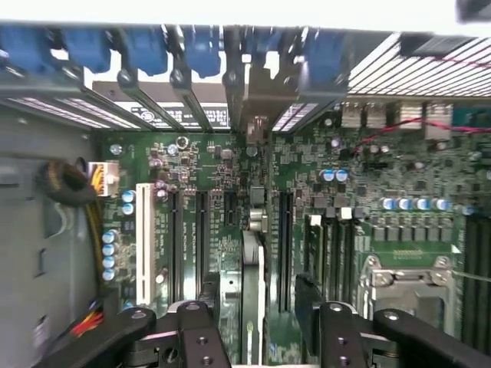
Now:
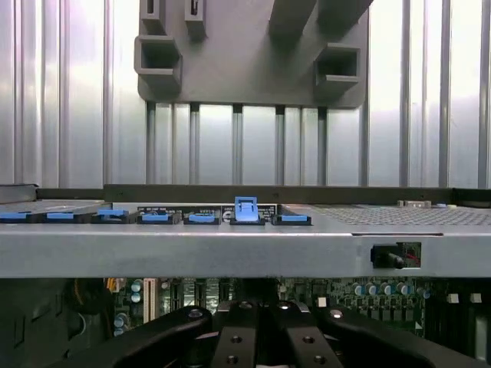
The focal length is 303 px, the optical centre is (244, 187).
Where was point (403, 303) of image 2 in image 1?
[439, 223]
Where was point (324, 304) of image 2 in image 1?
[348, 216]
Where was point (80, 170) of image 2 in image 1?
hidden
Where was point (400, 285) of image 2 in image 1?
[435, 201]
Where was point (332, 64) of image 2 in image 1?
out of view
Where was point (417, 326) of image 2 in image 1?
[455, 250]
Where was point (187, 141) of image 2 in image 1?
hidden
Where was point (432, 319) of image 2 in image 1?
[473, 239]
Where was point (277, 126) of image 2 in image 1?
hidden
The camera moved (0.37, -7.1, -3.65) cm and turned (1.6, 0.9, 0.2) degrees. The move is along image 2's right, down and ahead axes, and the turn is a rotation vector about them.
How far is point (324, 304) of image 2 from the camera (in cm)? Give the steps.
Same point in image 1: (348, 216)
Lens distortion: small
With the camera's turn undone = (348, 216) rotated by (-1.6, -0.9, -0.2) degrees = (343, 224)
Disparity in y = 224 − 304 = -80 px
Pixels from centre = 224 − 187 = 37 px
Depth = (focal length × move down − pixels from centre × move ahead) ÷ disparity = (303 × (-7.1) − 37 × (-3.65)) ÷ (-80) = (-2151.3 − (-135.05)) ÷ (-80) = -2016.25 ÷ (-80) = 25.2 cm
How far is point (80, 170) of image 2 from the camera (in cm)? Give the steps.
Same point in image 1: hidden, so can't triangulate
Estimated depth ≈ 27.5 cm
